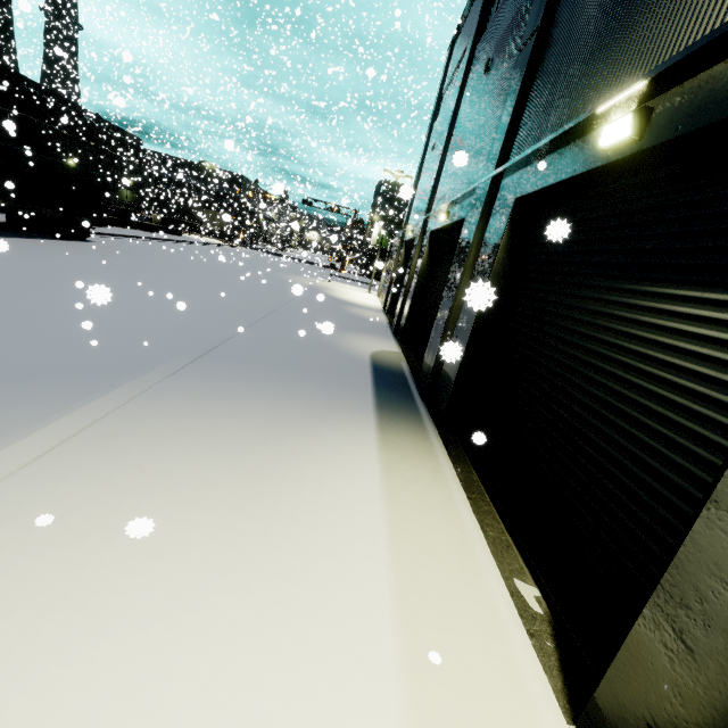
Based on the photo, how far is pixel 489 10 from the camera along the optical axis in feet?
42.2

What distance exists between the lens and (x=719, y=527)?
6.89 ft

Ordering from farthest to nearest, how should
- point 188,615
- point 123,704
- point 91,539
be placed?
point 91,539, point 188,615, point 123,704

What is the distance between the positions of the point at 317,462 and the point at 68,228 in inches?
934

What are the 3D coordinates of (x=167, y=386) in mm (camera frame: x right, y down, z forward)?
(-3272, 370, 6070)

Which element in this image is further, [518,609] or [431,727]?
[518,609]

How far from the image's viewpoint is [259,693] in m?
2.34

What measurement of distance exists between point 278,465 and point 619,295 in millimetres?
4374

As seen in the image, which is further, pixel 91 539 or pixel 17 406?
pixel 17 406

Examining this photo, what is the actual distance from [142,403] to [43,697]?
383cm

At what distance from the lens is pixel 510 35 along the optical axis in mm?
9055

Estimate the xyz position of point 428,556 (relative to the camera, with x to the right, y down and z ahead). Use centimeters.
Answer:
(68, 203, 383)

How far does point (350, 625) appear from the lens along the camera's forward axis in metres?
2.91

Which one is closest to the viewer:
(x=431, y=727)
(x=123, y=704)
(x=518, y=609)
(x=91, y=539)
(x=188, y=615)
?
(x=123, y=704)

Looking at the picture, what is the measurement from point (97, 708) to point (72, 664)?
1.08 ft

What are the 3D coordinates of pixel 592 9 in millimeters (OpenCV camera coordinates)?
(3199, -4970, 5105)

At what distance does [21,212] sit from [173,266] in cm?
647

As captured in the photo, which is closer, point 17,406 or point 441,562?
point 441,562

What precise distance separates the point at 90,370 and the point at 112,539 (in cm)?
459

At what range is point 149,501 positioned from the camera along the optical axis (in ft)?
11.9

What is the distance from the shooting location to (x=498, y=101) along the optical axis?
342 inches

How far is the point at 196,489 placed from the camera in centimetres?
392

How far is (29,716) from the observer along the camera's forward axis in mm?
1986
